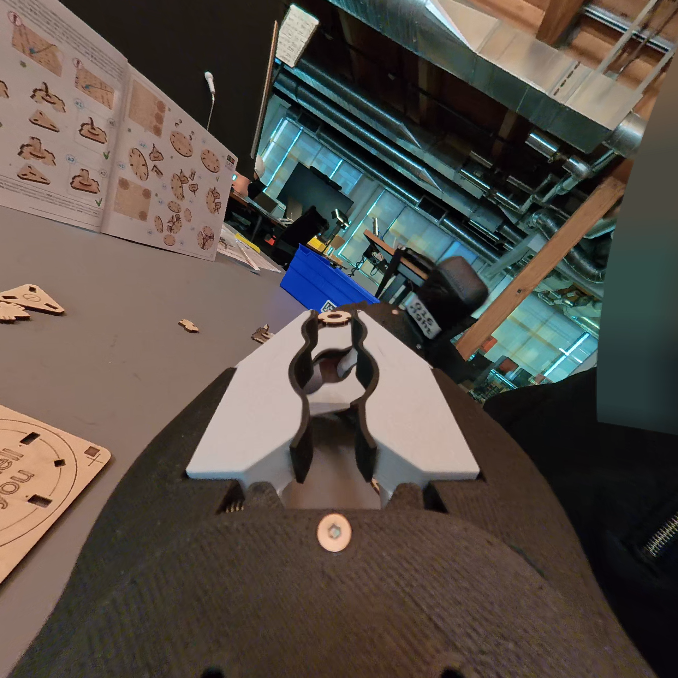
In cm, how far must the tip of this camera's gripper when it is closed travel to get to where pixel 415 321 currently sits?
14.0

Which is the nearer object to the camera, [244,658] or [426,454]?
[244,658]

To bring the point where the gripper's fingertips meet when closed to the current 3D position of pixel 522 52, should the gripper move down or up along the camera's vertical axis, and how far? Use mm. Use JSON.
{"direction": "up", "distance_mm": 2070}

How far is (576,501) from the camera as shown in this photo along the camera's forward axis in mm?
237

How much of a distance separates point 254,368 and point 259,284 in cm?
48.1

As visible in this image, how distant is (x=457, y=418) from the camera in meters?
0.077

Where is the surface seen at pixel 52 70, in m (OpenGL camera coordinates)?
(-0.240, 0.225, -0.238)

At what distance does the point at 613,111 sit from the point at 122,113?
3016 mm

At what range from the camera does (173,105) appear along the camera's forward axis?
0.334 m

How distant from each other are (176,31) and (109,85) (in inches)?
5.15

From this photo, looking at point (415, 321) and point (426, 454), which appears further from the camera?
point (415, 321)

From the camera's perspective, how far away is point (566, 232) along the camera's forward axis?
2.560 meters

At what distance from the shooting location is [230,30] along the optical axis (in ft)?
1.304

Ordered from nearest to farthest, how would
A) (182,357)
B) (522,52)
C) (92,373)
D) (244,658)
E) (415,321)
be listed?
(244,658), (92,373), (182,357), (415,321), (522,52)

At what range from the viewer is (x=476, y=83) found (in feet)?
7.789

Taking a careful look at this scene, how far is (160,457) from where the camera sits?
67 mm

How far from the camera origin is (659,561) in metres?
0.178

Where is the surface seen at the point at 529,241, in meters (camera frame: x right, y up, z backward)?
(2.610, 1.345, -3.905)

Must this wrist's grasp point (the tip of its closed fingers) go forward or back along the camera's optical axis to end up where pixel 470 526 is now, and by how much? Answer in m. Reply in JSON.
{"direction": "back", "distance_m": 0.101}

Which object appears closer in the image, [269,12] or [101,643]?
[101,643]

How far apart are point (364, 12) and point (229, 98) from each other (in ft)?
10.833

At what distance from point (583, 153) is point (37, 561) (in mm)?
3689

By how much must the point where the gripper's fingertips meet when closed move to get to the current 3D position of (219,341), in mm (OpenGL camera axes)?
(-118, -17, -129)

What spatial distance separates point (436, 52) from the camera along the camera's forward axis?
7.793ft

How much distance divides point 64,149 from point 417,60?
4.649 meters

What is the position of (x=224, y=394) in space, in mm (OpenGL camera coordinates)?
(-34, -16, -84)

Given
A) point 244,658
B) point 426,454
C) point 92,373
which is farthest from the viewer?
point 92,373
